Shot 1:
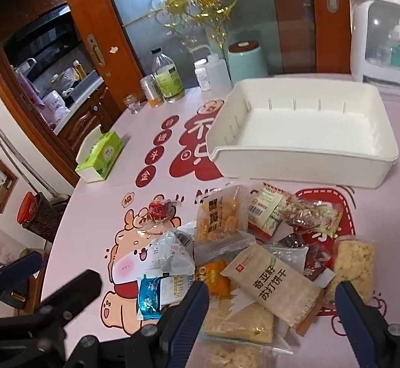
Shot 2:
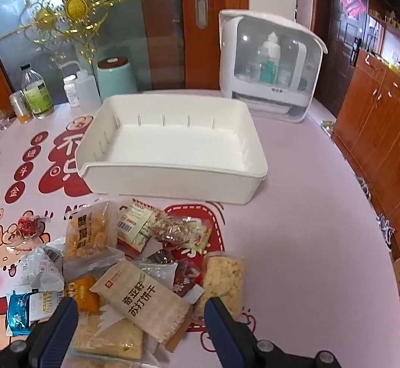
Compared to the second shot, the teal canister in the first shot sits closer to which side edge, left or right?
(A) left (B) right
B
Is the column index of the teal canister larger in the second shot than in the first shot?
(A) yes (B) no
B
